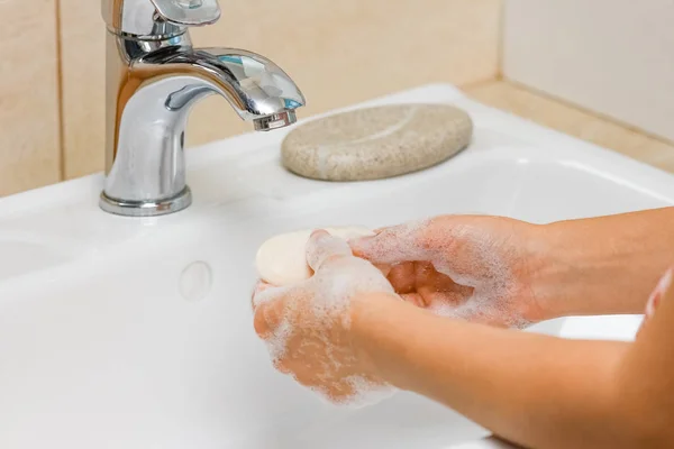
[INFO] longest extent of the beige stone soap dish at (378, 143) (meters): 0.125
